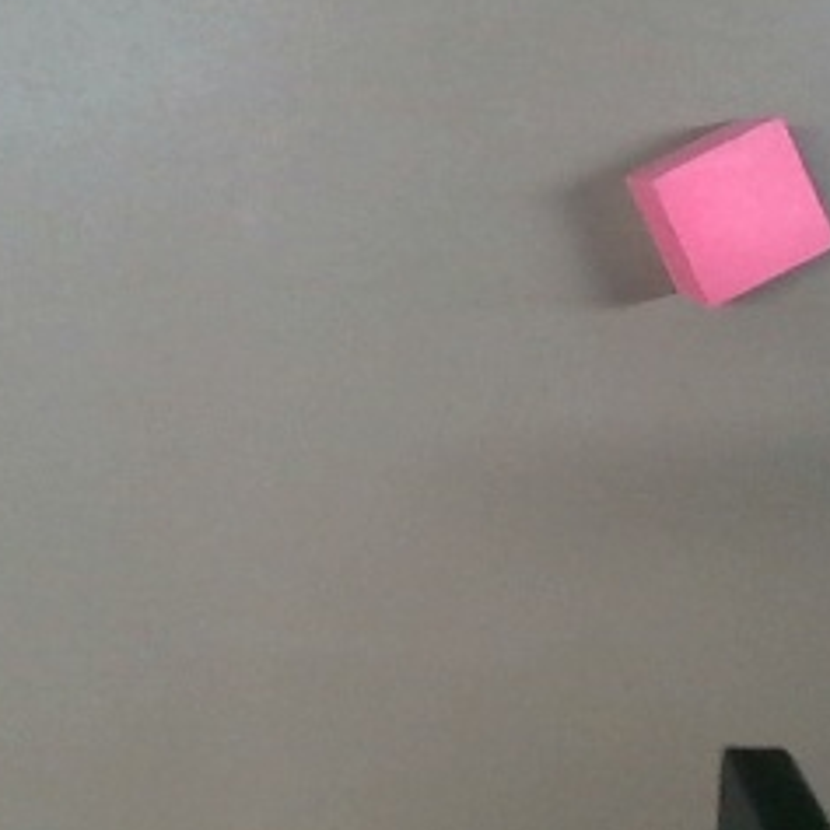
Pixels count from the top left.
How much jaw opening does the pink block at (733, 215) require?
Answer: Maybe 2.6 in.
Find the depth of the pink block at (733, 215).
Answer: It's 21.9 in away.
